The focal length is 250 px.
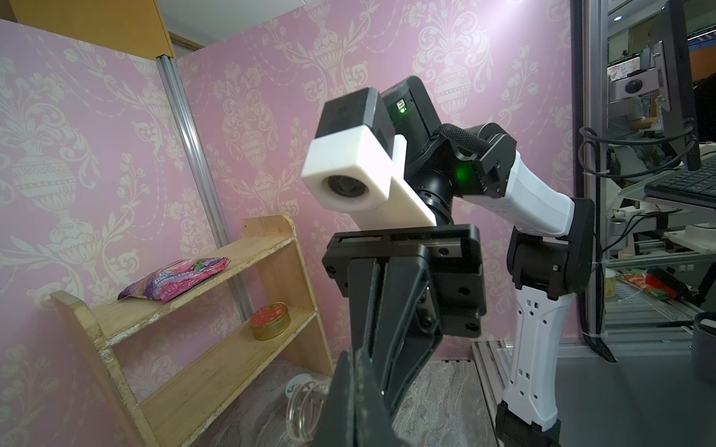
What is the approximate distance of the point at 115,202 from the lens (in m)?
0.568

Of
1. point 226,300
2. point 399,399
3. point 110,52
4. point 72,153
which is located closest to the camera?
point 399,399

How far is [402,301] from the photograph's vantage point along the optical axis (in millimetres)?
132

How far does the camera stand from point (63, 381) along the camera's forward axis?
1.490ft

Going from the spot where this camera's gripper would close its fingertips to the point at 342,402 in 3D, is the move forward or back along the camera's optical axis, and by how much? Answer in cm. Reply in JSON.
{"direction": "back", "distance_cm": 2.6}

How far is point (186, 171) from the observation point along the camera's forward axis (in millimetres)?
750

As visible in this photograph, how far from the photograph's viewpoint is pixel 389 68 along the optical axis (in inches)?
23.98

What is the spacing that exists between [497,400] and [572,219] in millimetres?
450

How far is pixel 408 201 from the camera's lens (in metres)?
0.140

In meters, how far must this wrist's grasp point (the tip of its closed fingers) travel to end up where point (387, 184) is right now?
0.071

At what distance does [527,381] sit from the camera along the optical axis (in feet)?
1.278

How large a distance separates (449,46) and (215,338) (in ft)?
3.224

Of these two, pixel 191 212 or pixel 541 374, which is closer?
pixel 541 374

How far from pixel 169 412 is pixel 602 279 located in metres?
0.984

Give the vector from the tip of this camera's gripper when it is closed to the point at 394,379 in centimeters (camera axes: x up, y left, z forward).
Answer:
(-2.8, -2.2, 3.9)

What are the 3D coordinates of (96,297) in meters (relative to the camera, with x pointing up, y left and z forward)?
(-0.150, 0.531, 0.515)

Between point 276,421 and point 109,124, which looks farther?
point 276,421

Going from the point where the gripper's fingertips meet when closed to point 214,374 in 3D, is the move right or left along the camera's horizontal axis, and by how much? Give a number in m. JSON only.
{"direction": "left", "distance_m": 0.311}

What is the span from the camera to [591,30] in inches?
19.12

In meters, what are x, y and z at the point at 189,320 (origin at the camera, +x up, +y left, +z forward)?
(-0.266, 0.462, 0.702)

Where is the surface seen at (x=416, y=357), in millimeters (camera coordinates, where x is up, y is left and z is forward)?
(-77, -36, 148)

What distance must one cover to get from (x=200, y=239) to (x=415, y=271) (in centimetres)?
80.9

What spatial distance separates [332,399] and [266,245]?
0.577 metres

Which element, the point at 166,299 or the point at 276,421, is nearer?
the point at 166,299

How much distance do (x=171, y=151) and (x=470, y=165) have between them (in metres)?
0.803

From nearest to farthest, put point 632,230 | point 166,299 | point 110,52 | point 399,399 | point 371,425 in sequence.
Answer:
point 371,425
point 399,399
point 166,299
point 632,230
point 110,52

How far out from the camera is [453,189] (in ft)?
0.825
